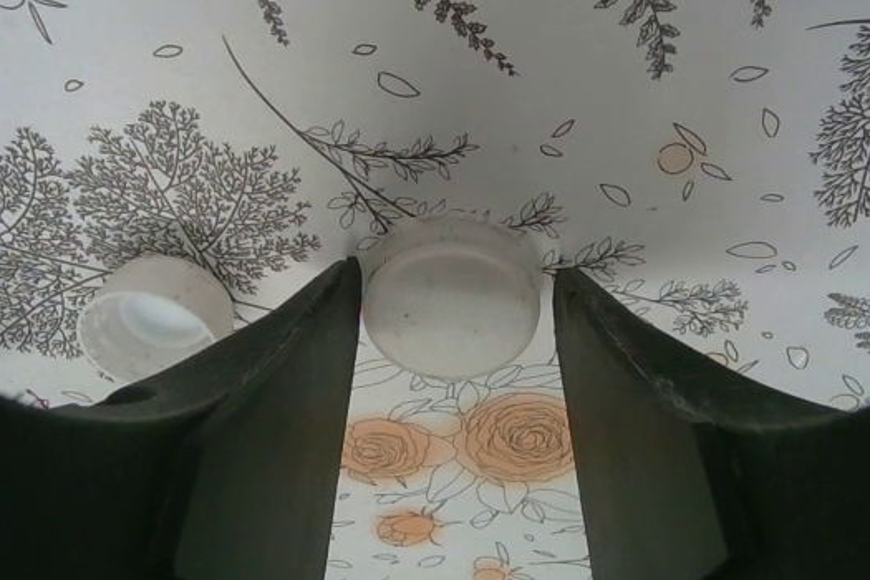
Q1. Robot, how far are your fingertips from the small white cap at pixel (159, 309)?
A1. Something like 69 mm.

